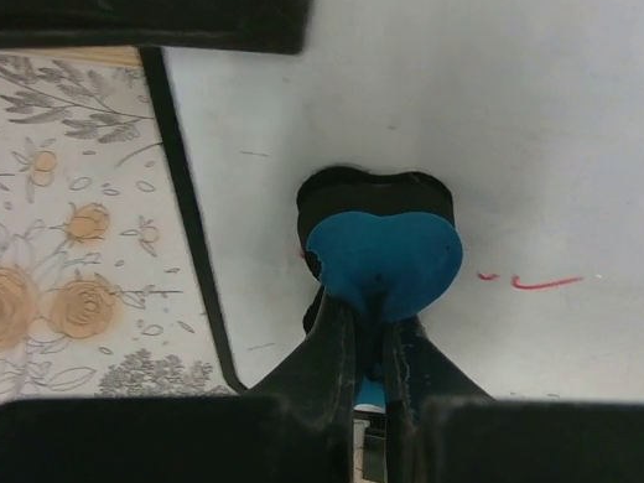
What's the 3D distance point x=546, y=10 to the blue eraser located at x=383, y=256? Looks like 59 millimetres.
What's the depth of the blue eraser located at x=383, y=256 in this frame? I'd say 116 millimetres.
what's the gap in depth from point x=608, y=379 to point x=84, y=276 Approximately 88 millimetres.
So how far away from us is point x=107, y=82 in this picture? It's about 273 millimetres away.
